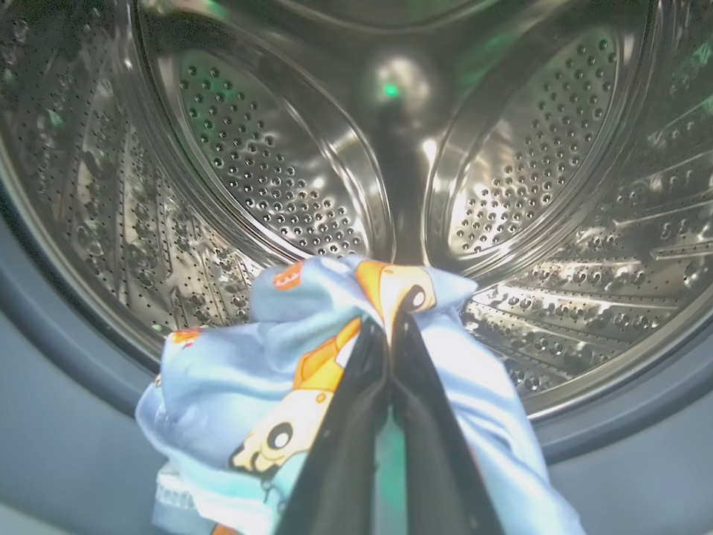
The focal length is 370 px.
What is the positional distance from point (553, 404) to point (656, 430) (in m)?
0.048

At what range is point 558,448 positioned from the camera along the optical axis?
6.44 inches

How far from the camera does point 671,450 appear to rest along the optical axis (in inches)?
4.98

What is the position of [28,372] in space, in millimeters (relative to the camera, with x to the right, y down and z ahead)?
(-116, 37, 137)

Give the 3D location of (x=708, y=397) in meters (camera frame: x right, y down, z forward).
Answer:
(0.138, 0.052, 0.124)

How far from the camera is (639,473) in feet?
0.430

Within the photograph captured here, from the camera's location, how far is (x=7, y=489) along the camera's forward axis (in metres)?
0.112

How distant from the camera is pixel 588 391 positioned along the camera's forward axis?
16.8 cm

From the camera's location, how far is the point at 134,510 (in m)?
0.137

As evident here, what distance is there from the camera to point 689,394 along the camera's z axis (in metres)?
0.132

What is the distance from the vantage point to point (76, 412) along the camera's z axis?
0.474ft

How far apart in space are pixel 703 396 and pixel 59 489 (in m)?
0.236

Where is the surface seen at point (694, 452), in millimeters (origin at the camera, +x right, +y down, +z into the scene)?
(124, 69, 117)

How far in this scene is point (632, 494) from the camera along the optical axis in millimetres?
127

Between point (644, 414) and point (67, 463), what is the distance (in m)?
0.225
